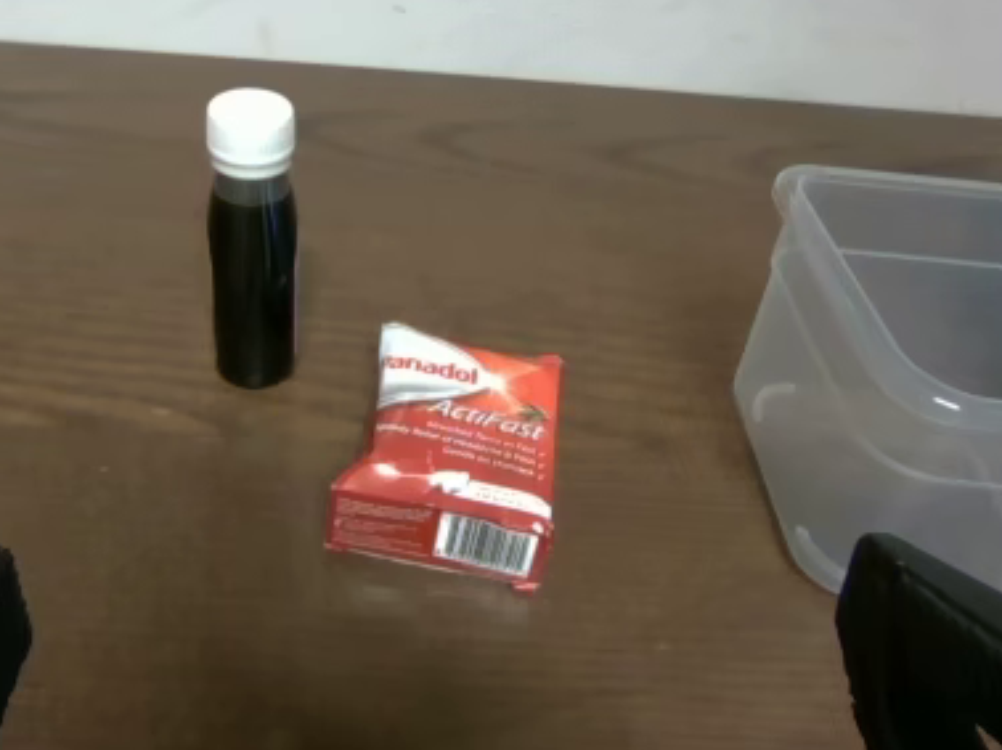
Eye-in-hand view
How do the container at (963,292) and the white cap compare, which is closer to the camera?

The white cap sits closer.

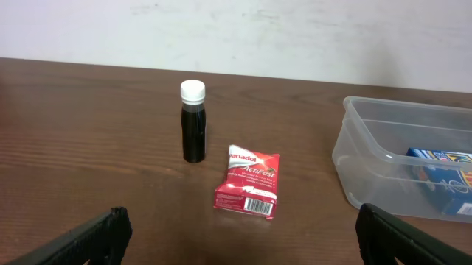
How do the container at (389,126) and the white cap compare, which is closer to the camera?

The white cap sits closer.

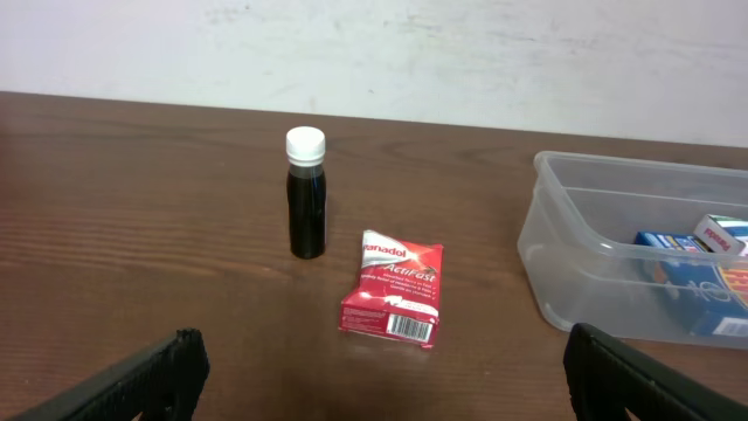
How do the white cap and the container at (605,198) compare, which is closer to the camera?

The white cap sits closer.

